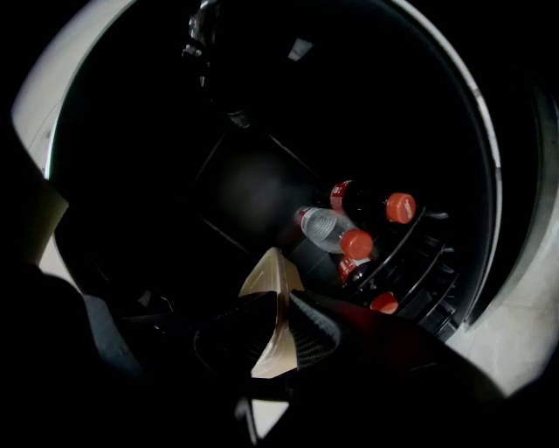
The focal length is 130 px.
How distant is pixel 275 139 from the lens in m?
0.314

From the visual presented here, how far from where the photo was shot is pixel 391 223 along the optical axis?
0.434ft

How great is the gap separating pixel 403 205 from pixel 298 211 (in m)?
0.260

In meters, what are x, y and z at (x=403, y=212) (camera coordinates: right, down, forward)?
(0.127, -0.013, 0.109)

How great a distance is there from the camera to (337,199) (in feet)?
0.691

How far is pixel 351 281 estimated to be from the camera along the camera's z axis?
0.167 metres

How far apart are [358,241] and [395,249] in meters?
0.047

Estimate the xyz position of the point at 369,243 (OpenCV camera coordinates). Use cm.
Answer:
(9.9, 2.1, 13.3)

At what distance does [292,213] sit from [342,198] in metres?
0.186

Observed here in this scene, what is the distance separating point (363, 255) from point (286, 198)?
26.1 cm

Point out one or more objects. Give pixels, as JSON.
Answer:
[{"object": "wire door rack", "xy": [418, 263]}]

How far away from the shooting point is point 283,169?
33.8 cm

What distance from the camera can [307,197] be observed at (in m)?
0.357

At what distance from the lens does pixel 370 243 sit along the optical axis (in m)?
0.133

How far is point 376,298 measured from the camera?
133mm
